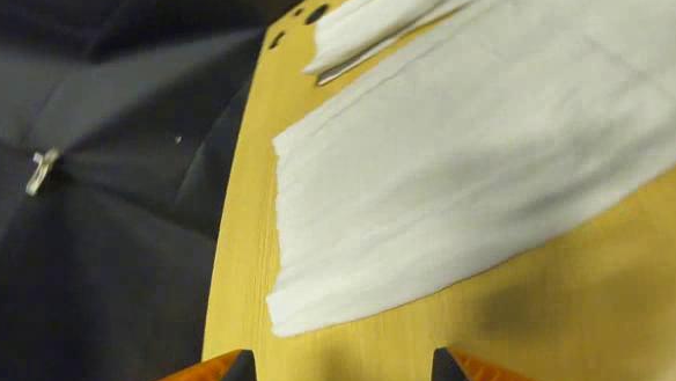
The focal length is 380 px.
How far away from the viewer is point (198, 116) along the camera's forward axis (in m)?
0.769

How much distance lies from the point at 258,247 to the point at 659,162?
324 mm

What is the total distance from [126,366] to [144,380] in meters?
0.052

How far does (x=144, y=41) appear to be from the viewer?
2.099 ft

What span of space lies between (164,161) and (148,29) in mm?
326

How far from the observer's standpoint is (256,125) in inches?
18.94

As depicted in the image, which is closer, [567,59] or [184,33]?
[567,59]

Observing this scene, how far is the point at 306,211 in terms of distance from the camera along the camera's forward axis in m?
0.315

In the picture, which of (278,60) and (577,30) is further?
(278,60)

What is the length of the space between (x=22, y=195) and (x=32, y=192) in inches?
0.98

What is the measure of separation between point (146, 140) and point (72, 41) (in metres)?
0.307

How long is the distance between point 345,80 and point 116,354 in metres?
0.727

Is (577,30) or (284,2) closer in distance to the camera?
(577,30)

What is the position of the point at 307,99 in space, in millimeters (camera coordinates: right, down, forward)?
(-37, -124, 428)

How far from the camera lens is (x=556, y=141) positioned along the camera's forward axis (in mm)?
189

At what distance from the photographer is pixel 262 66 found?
1.988 feet

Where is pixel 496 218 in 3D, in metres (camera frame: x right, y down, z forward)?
(0.091, 0.018, 0.199)

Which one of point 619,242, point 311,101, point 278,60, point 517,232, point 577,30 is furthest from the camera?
point 278,60

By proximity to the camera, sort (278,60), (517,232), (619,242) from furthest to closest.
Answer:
(278,60)
(517,232)
(619,242)

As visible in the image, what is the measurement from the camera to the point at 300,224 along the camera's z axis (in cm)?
31.1

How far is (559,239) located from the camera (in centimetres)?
17.1

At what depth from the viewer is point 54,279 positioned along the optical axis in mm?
553

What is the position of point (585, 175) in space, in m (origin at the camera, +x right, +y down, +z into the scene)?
(0.136, -0.009, 0.172)
